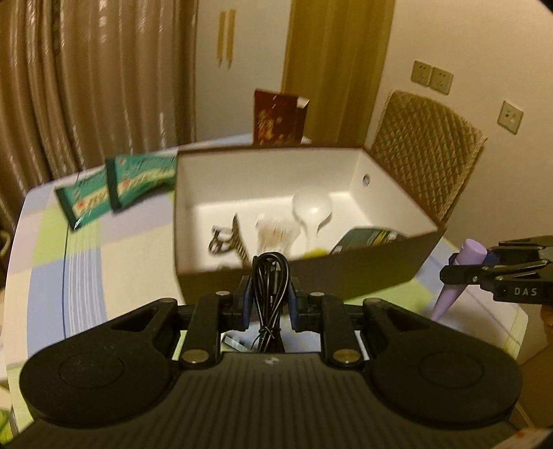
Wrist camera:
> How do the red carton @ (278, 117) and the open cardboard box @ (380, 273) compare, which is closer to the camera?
the open cardboard box
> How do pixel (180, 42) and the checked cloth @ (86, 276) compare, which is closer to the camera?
the checked cloth @ (86, 276)
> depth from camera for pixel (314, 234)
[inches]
16.7 in
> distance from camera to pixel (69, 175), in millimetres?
1043 mm
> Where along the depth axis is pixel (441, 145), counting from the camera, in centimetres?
74.3 cm
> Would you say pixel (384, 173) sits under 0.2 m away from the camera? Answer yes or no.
no
